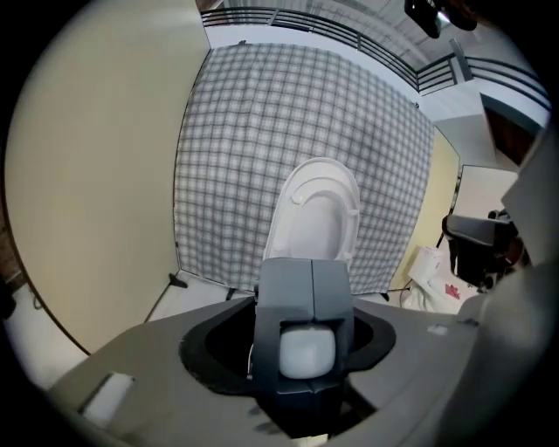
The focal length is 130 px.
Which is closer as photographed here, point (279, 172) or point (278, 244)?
point (278, 244)

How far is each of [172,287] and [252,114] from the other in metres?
1.26

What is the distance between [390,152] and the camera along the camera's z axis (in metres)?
0.66

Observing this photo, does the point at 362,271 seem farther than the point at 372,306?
Yes

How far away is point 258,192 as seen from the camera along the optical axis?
701mm

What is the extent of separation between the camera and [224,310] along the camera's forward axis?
6.6cm

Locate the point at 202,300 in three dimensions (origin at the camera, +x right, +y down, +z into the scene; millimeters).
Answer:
(-552, 520, 749)

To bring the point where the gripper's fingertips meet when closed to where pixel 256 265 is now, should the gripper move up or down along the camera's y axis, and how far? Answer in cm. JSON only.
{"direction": "down", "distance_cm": 21.6}

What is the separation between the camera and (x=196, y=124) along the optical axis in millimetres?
598

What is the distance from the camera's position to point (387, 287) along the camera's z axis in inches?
40.95

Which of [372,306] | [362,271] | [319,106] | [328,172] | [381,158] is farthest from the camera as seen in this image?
[362,271]

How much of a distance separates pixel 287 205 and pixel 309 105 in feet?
1.99

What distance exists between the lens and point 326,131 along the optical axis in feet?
1.98

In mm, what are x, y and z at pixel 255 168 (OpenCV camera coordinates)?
(-146, -308, 666)

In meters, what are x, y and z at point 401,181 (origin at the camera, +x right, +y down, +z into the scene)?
(0.854, -0.319, 0.730)

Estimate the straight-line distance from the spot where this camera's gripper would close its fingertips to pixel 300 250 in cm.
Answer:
45.7

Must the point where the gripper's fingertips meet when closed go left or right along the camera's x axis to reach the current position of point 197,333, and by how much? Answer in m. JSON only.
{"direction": "left", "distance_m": 0.045}

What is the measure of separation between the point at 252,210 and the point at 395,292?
167.2 cm

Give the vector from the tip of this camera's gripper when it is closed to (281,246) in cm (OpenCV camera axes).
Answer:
(-1.1, 2.6, 37.5)

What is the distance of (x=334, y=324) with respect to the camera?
6.3cm

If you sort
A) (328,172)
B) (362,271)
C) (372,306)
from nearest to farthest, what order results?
(372,306) → (328,172) → (362,271)

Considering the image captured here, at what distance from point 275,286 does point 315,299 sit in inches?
0.99

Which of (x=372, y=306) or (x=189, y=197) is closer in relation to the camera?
(x=372, y=306)

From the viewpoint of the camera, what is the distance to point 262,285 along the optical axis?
76 mm

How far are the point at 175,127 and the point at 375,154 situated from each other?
1.22 meters

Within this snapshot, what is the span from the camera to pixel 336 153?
25.28 inches

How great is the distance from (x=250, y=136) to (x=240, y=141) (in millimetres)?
60
